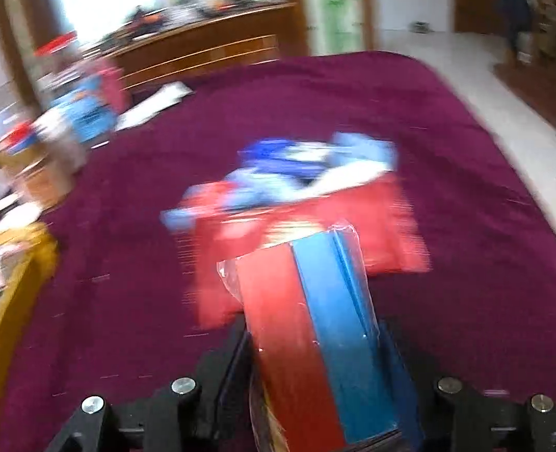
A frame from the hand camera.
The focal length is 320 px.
**Less than 13 centimetres between the lens and the spot at pixel <413, 412>?**
yes

**am i right that the spot at pixel <455, 362> is further from camera than the spot at pixel <322, 150>**
no

**Is the spot at pixel <220, 83> nearer to the point the photo was taken from than the spot at pixel <253, 341>?**
no

**The spot at pixel <204, 380> from the spot at pixel <220, 83>, distance? Round it. Answer in a sentence.**
That's roughly 62 centimetres.

**How far back from the lens is the spot at pixel <300, 416>? Round it. Tell me briefly.**
Roughly 9 centimetres.

**How far does the spot at pixel <413, 412> sit from the spot at pixel <300, 416>? Round it. Tell me briefly.**
roughly 4 centimetres

**How far do you reckon the spot at pixel <455, 362> is from the spot at pixel <253, 341>? Round it. Tell me briefly.**
Close to 14 centimetres.

